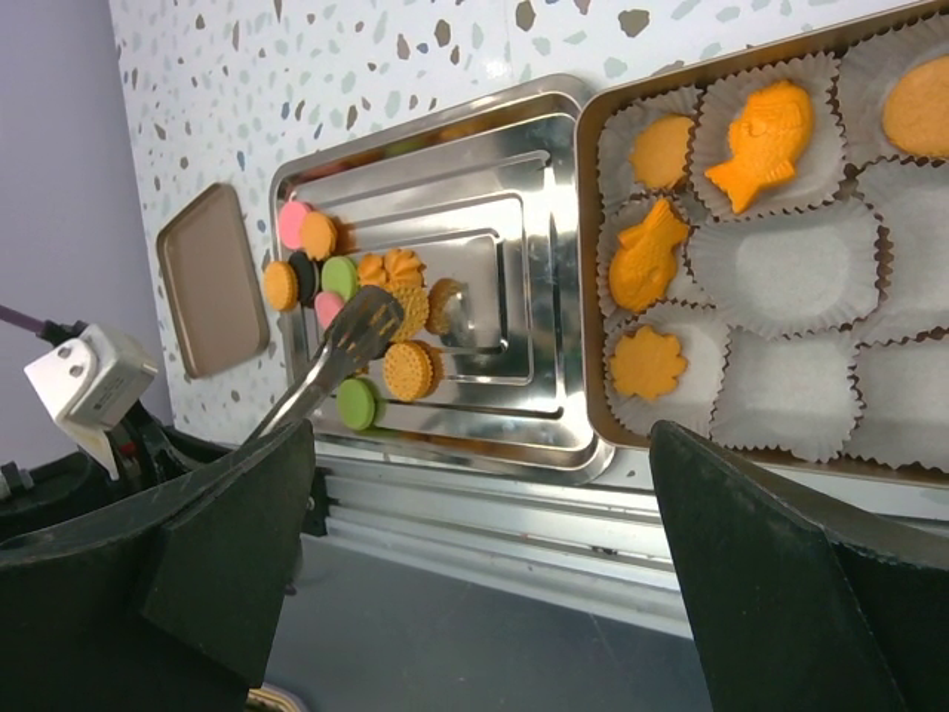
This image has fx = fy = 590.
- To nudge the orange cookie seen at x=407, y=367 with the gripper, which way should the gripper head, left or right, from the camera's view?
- left
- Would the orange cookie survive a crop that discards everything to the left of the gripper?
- no
